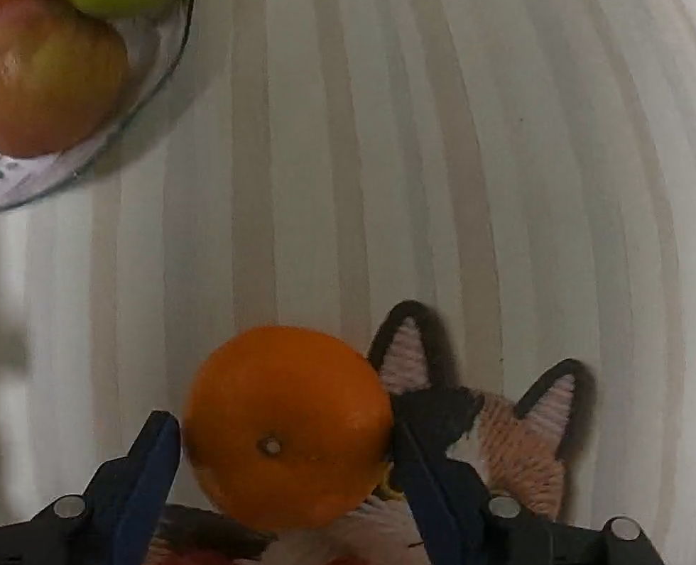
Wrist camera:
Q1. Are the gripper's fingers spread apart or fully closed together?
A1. Spread apart

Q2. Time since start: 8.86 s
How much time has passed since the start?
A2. 8.86 s

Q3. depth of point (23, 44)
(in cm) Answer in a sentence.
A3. Measured from the camera, point (23, 44) is 10.2 cm away.

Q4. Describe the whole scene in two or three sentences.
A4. A round orange fruit sits between two dark gripper fingers, partly covering a stitched cat face in black, tan and white. The surface behind it has pale stripes in cream, grey and beige. At the top left, part of a dish holds a reddish-yellow apple and a green fruit.

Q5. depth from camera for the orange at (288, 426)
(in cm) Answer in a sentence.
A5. Measured from the camera, the orange at (288, 426) is 10.8 cm away.

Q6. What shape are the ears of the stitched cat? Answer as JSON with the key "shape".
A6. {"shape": "triangular"}

